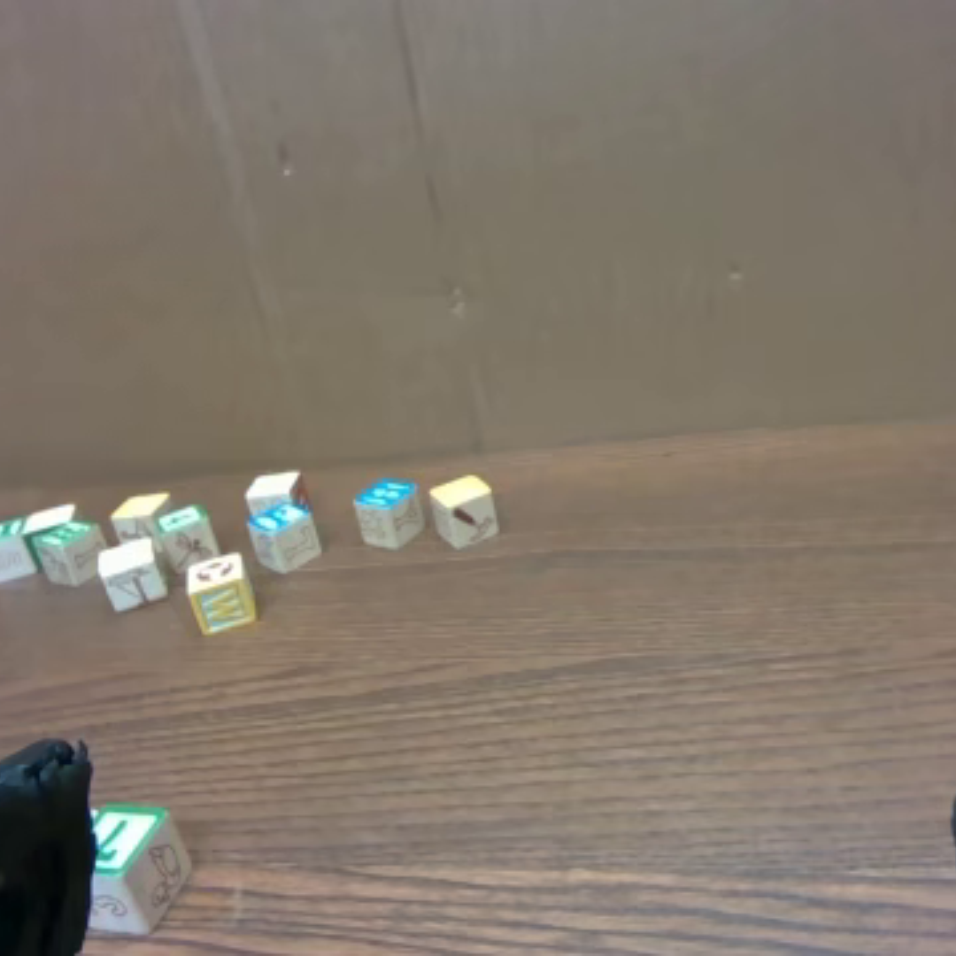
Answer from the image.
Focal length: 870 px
What lateral offset separates the cropped cube seen at (389,508) from the gripper's fingertips in centimeters? Answer in JSON. Use signs: + is right.
=> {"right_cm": -9.8}
Teleop check — nudging the hand 60 centimetres forward, would it still be short of the cropped cube seen at (389,508)? Answer in JSON.
=> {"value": false}
